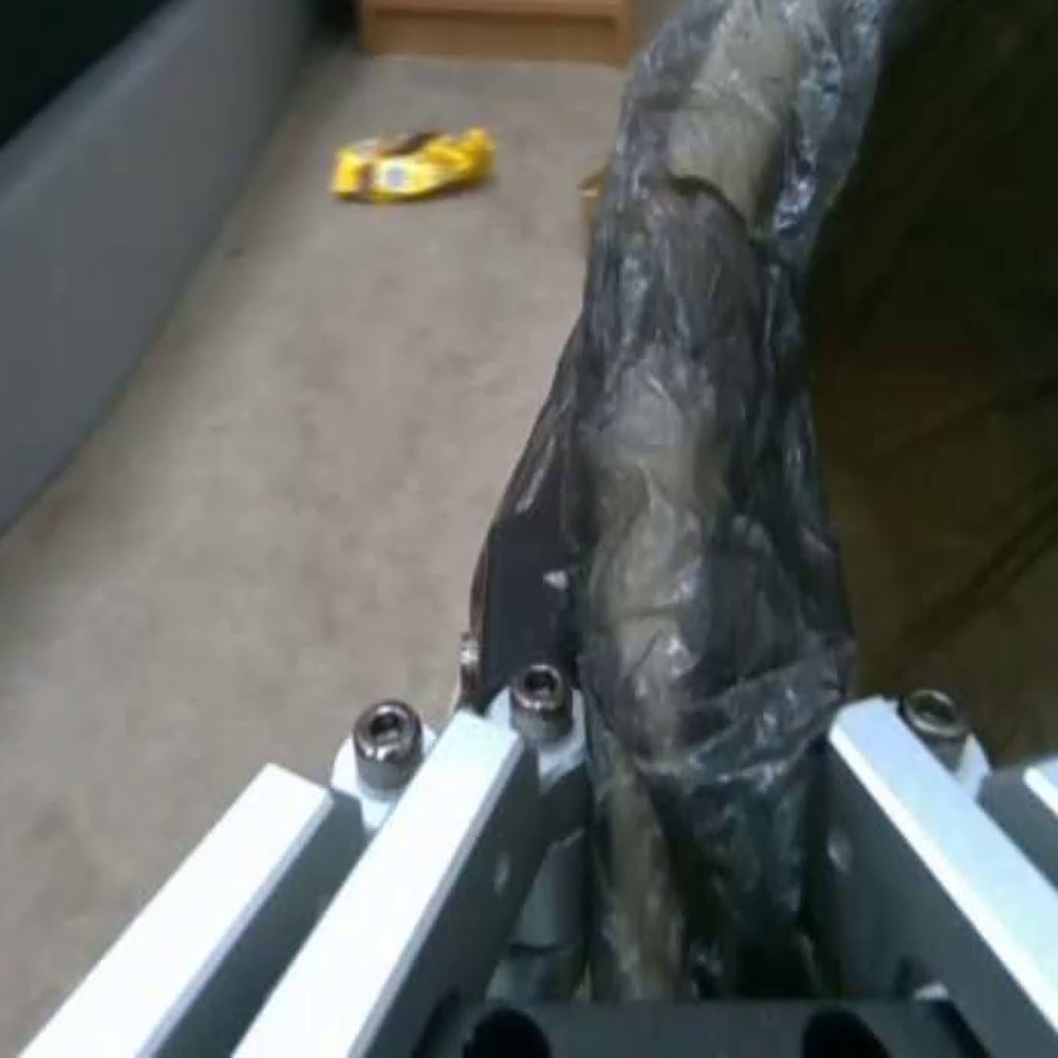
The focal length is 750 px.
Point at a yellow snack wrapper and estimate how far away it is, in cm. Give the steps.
Pixel: (411, 166)
Opposite edges: (333, 177), (494, 155)
Size in pixels = sqrt((494 - 333)^2 + (177 - 155)^2) = 162 px
Real size ≈ 19.1 cm
Distance = focal length * real size / size in pixels = 750 * 19.1 / 162 = 88.4 cm
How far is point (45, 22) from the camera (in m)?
0.59
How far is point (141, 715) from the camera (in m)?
0.52
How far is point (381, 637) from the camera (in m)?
0.55
